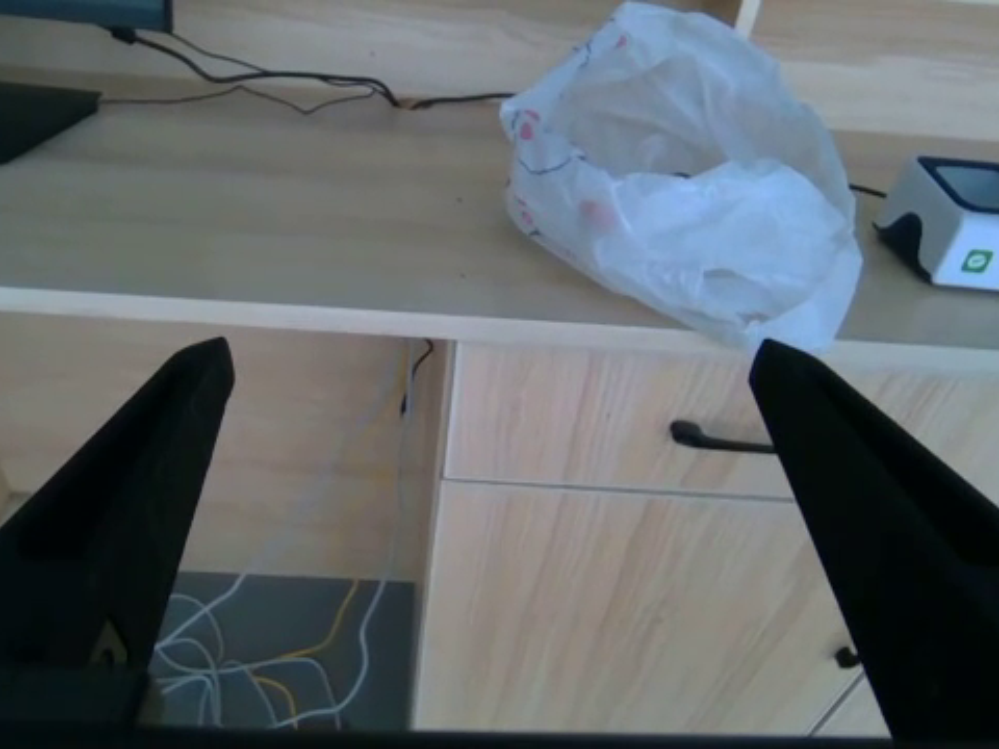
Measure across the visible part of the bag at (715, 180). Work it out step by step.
True span ≈ 23.7 cm
Endpoints: (532, 89), (858, 252)
Span in pixels = sqrt((858 - 532)^2 + (252 - 89)^2) = 364 px
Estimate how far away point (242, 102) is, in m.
0.76
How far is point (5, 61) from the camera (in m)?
0.78
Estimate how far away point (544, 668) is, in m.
0.71
